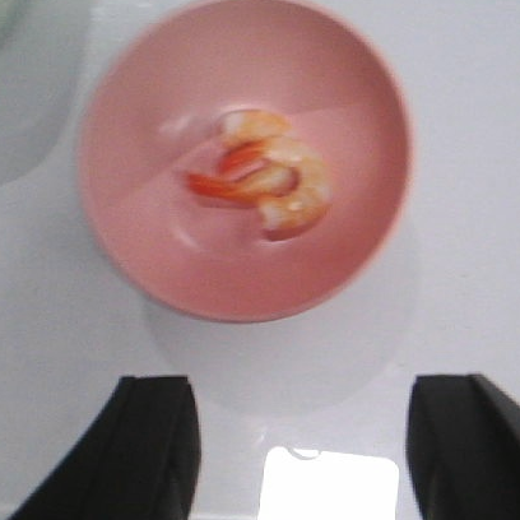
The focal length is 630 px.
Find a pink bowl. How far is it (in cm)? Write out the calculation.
Position in the image: (236, 51)
Opposite edges: (138, 285), (352, 31)
Size in pixels = √((352 − 138)² + (285 − 31)²) = 332 px
Actual size ≈ 14.0 cm
Depth = focal length × actual size / size in pixels = 630 × 14.0 / 332 = 26.6 cm
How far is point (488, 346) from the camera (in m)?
0.316
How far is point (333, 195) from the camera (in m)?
0.296
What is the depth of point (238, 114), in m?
0.299
